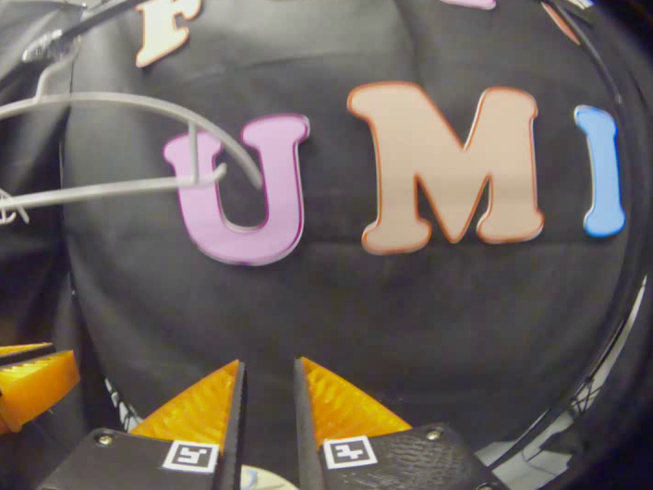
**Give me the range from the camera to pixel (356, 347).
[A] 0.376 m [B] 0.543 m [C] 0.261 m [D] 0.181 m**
B

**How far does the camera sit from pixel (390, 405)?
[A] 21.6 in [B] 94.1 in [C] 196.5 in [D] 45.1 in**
A

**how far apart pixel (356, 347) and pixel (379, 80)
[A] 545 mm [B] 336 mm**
A

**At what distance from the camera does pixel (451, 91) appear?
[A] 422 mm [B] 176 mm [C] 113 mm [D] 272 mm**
A

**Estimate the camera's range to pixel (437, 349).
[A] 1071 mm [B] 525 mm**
B

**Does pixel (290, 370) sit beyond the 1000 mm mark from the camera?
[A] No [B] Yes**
A

